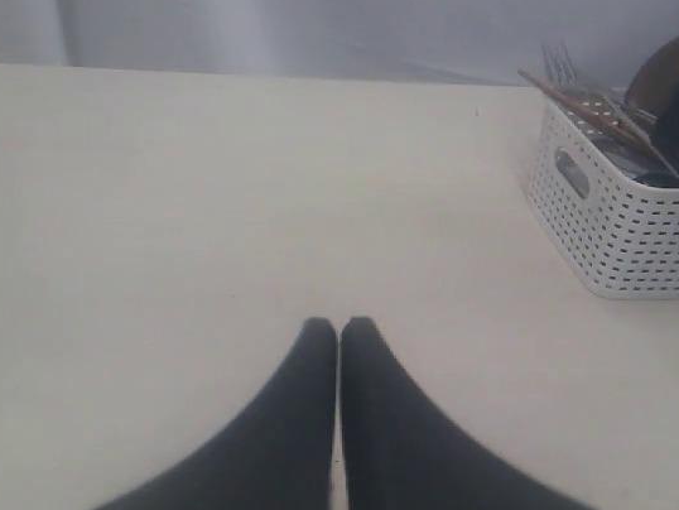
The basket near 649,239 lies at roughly 37.4 centimetres from the camera.
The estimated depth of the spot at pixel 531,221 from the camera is 48.1 centimetres.
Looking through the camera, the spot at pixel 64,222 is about 43.8 centimetres away.
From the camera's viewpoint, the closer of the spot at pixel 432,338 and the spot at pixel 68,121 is the spot at pixel 432,338.
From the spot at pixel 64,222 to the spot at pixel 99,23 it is 36.2 centimetres.
